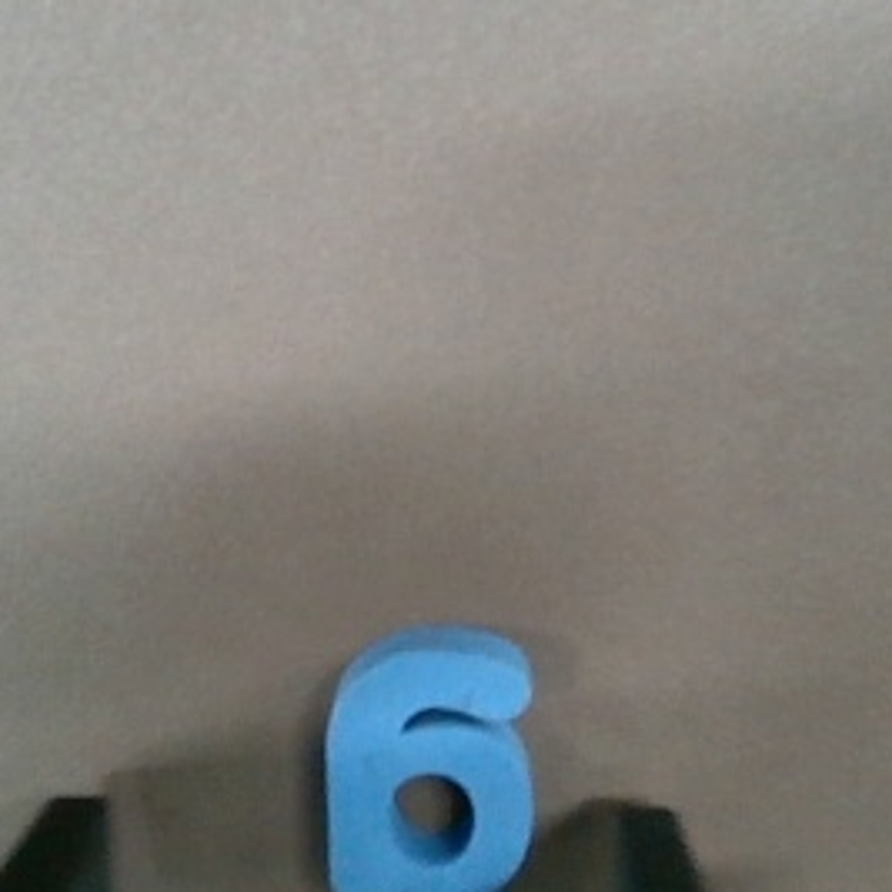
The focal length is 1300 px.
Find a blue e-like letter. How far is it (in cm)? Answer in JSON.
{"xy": [425, 699], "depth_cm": 14.3}
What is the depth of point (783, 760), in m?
0.151
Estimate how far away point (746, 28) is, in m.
0.133
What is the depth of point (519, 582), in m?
0.147
